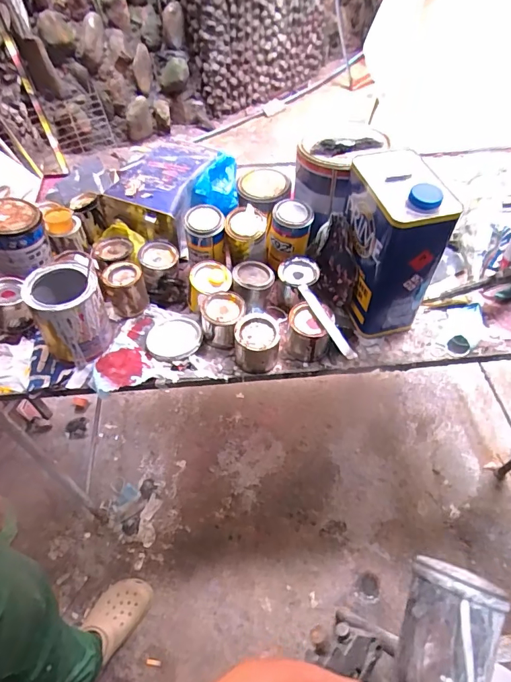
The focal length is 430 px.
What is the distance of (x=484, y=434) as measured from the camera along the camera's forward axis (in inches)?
53.11

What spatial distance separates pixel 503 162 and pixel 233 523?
1.188 meters

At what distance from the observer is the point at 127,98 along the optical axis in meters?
2.055

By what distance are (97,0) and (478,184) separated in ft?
6.142

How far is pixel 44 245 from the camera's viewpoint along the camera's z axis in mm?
770

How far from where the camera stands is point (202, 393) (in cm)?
142.4

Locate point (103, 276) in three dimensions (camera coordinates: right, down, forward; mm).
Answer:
(-262, -112, 740)

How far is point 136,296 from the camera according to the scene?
759 millimetres

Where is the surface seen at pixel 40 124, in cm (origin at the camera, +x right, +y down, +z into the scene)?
(-101.1, -101.8, 200.8)

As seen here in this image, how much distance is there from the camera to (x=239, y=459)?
4.257ft

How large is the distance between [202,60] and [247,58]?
24.5 cm

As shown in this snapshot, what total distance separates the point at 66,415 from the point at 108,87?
156.5 cm

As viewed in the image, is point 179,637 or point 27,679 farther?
point 179,637

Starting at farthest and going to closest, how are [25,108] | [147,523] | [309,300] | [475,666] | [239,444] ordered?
[25,108] > [239,444] > [147,523] > [309,300] > [475,666]

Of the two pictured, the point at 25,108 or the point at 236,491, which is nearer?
the point at 236,491

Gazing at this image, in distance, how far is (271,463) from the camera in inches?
50.69

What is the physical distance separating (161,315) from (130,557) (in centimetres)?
75.4

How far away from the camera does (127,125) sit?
217.3cm

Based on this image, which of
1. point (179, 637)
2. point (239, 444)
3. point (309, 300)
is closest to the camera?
point (309, 300)

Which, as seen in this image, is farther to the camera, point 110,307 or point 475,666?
point 110,307

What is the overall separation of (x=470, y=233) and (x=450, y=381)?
68.6 cm

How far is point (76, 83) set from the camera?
1997 mm

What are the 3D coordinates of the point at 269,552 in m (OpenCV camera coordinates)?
(0.039, 0.572, 1.157)
